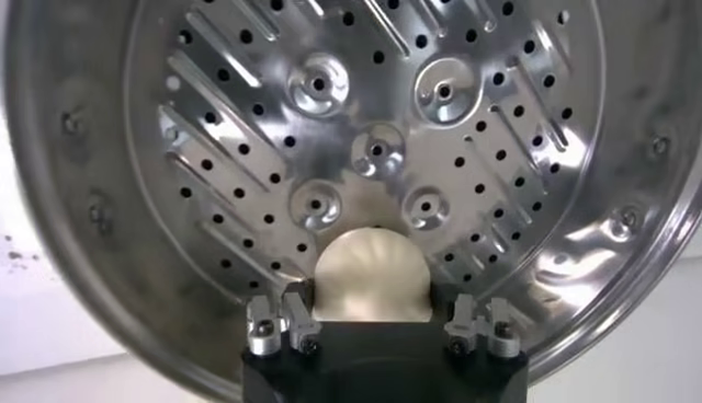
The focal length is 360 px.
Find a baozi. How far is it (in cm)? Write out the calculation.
Location: (372, 274)
Edge pixels: (315, 274), (430, 274)
Apparent size = 430 - 315 = 115 px
True size ≈ 7.5 cm
Distance from the camera = focal length · true size / apparent size = 360 · 7.5 / 115 = 23.5 cm
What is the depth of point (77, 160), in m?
0.158
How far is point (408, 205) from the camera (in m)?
0.238
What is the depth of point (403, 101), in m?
0.209
